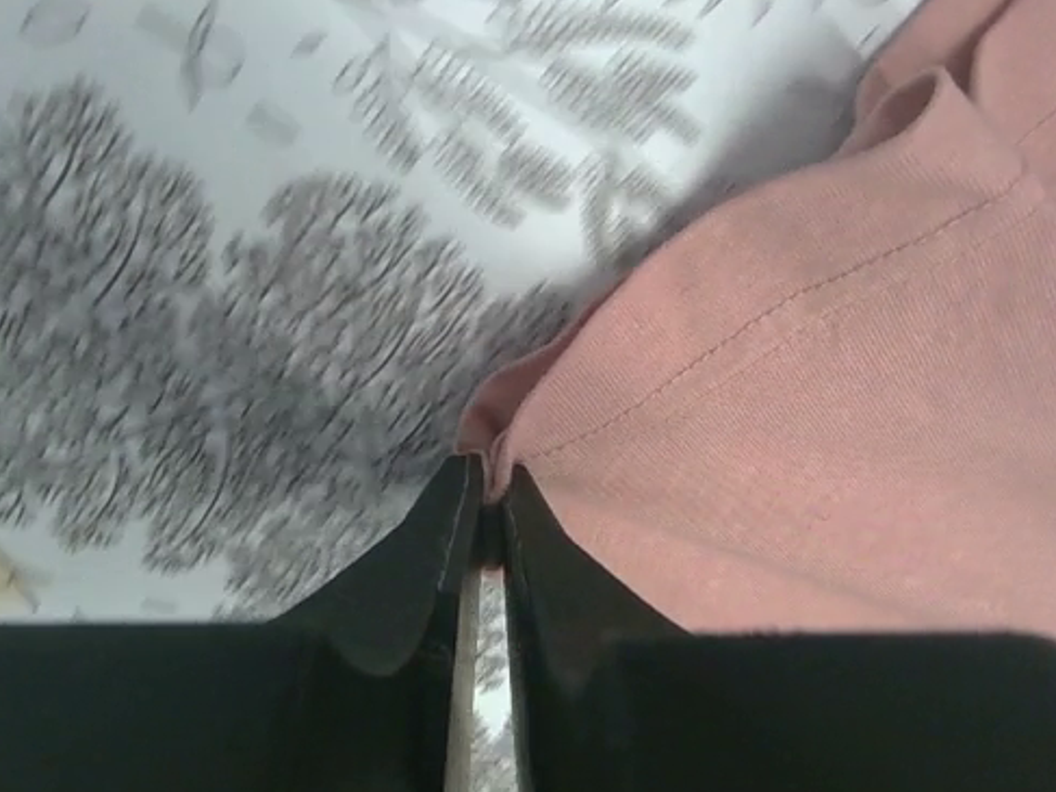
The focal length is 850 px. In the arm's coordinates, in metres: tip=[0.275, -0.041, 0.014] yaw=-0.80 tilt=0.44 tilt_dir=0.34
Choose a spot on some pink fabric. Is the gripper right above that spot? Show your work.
Pink fabric: pixel (892, 393)
Going straight down, the gripper lands at: (484, 481)
Error right in the image ≈ 0.073 m
Error up in the image ≈ 0.013 m
Image right, in the arm's axes = (cos(yaw), sin(yaw)) = (cos(-0.80), sin(-0.80)) = (0.697, -0.717)
Image up, in the arm's axes = (-sin(yaw), cos(yaw)) = (0.717, 0.697)
Move = error right * image right + error up * image up = 0.073 * (0.697, -0.717) + 0.013 * (0.717, 0.697) = (0.060, -0.043) m
New position = tip + move = (0.275, -0.041) + (0.060, -0.043) = (0.335, -0.084) m
Distance to move = sqrt(0.060^2 + (-0.043)^2) = 0.074 m
Lined up (within 0.02 m)? 0.074 >= 0.02, so no
